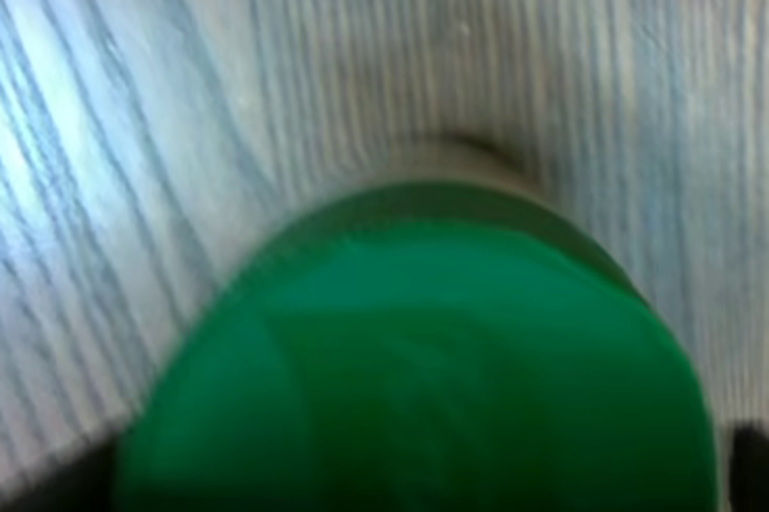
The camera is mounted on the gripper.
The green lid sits 1.2 inches from the gripper's fingertips.
